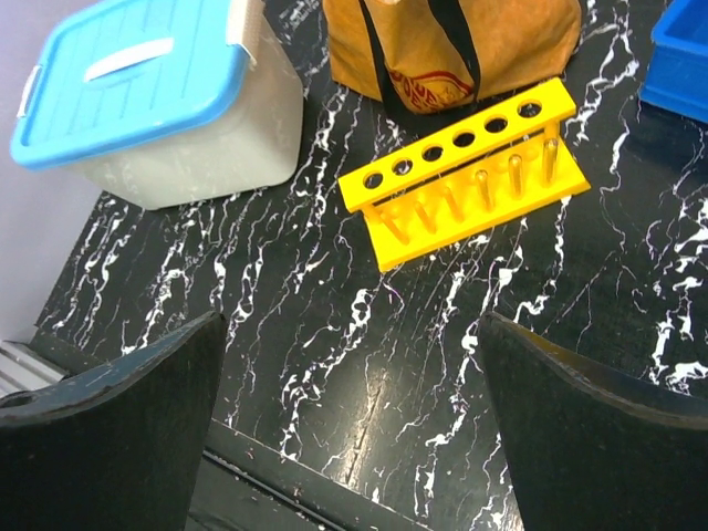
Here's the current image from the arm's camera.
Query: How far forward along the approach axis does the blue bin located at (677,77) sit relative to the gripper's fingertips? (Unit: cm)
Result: about 31.3 centimeters
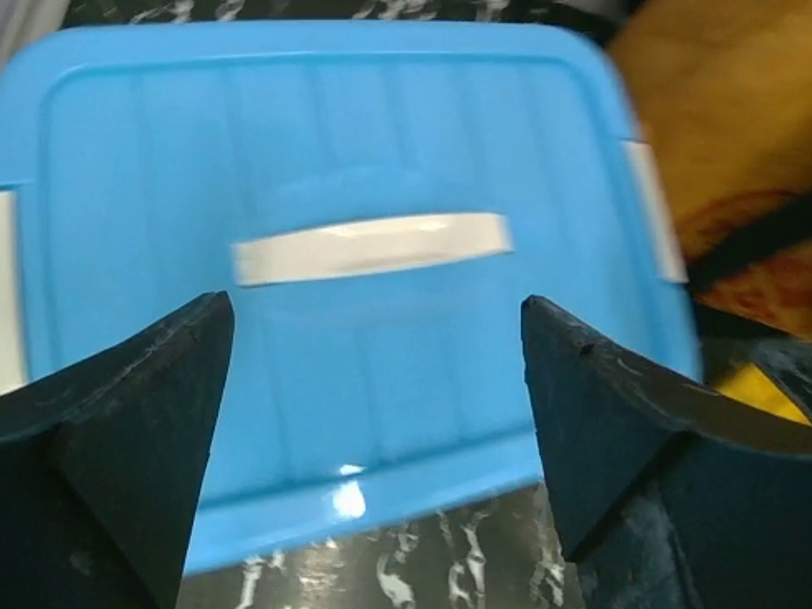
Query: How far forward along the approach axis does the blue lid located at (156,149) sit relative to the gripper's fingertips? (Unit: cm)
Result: about 13.0 centimeters
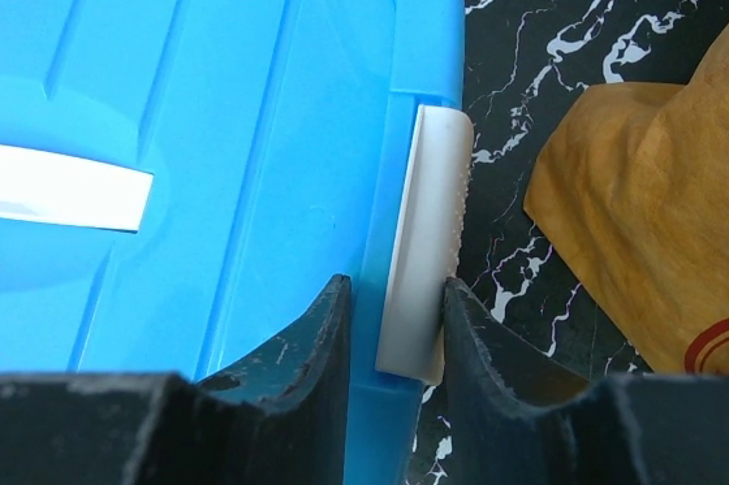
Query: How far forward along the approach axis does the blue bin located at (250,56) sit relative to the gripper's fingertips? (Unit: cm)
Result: about 8.1 centimeters
